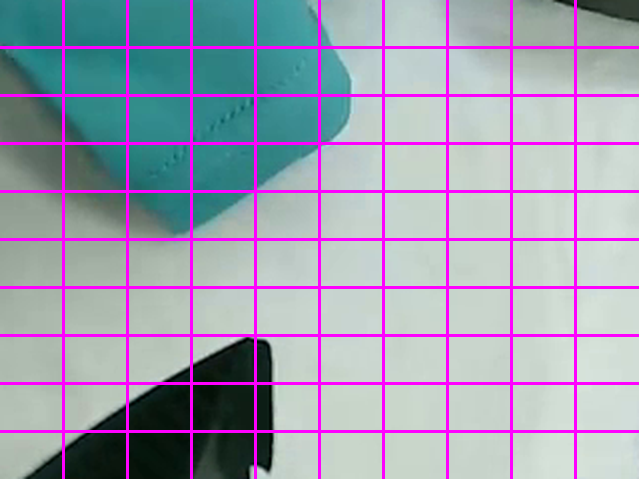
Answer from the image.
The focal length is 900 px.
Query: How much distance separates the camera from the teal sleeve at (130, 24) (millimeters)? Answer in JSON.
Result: {"result_mm": 166}
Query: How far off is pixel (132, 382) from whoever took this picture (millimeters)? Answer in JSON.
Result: {"result_mm": 191}
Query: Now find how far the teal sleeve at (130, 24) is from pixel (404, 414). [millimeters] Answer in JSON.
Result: {"result_mm": 99}
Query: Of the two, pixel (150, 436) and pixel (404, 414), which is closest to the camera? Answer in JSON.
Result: {"result": "pixel (150, 436)"}
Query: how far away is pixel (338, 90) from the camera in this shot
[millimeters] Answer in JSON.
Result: {"result_mm": 178}
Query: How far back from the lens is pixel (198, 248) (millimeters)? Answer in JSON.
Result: {"result_mm": 193}
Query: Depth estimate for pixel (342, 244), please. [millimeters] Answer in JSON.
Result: {"result_mm": 196}
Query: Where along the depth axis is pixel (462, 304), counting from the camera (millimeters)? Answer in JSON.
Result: {"result_mm": 199}
